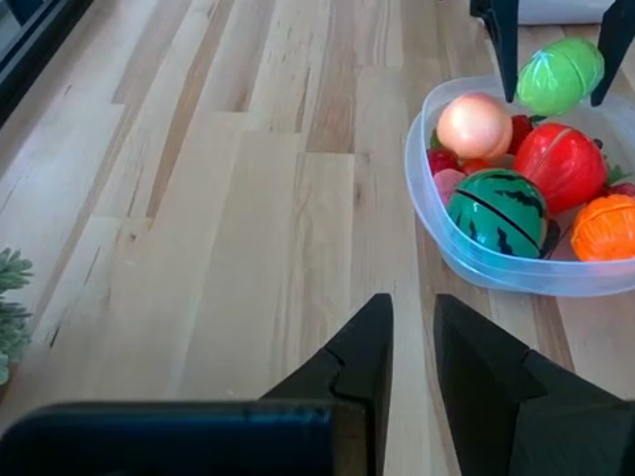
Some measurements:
Give your best guess for how wide the peach-coloured ball at pixel (474, 124) is. Give it in centimetres. Number only.
5.0
Give me the width of the red tomato at pixel (558, 160), please. Give it in centimetres. Number only.
5.6
open gripper how much for the striped green watermelon ball at pixel (498, 205) in centimetres? Number only.
5.7
Which has more distance from the camera: the striped green watermelon ball at pixel (498, 205) or the red fruit at pixel (441, 158)?
red fruit
